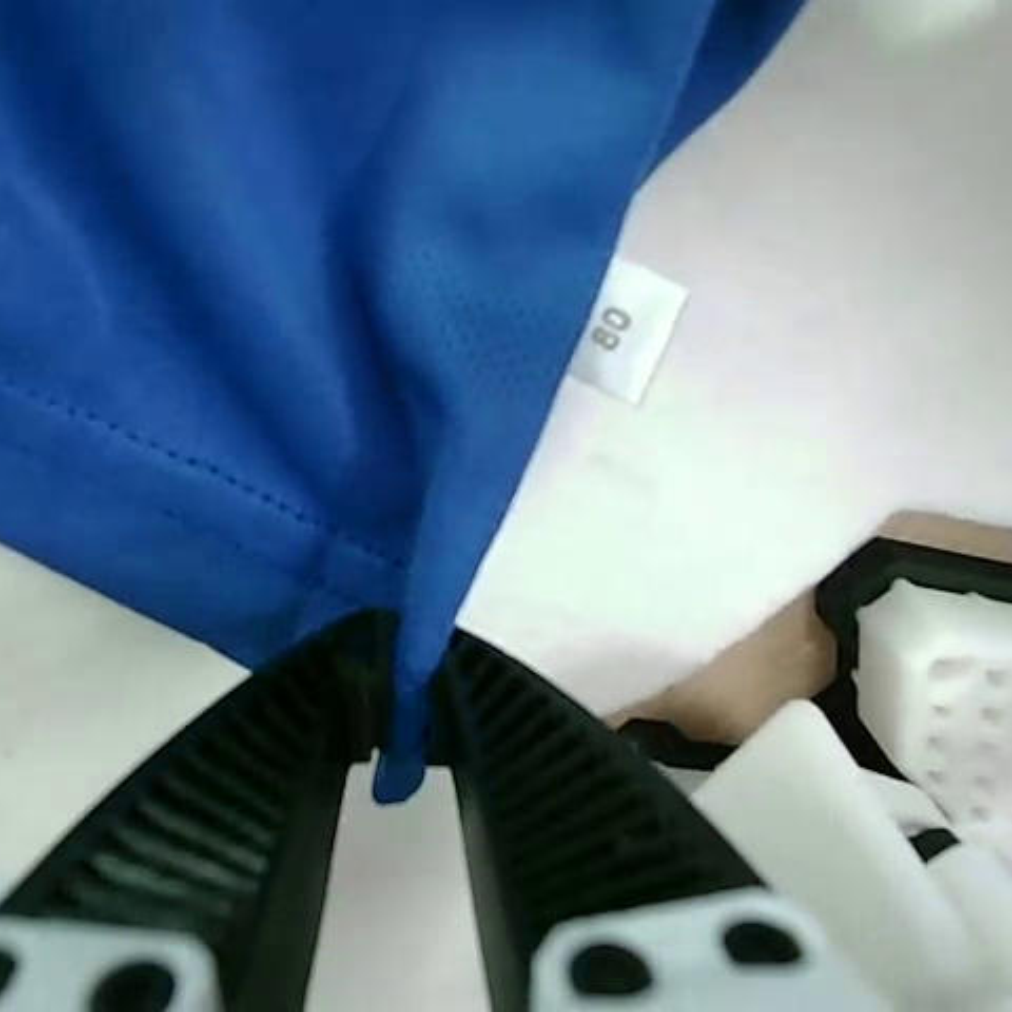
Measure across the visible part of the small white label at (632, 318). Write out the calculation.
True size ~ 1.8 cm
Opposite edges: (601, 391), (652, 273)
Size in pixels = sqrt((652 - 601)**2 + (391 - 273)**2) = 129 px
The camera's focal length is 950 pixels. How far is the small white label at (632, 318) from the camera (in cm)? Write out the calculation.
Depth = focal length * true size / size in pixels = 950 * 1.8 / 129 = 13.3 cm
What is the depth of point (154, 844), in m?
0.088
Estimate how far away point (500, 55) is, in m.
0.108
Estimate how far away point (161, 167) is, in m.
0.113
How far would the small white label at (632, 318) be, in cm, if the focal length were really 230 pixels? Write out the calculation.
Depth = focal length * true size / size in pixels = 230 * 1.8 / 129 = 3.2 cm
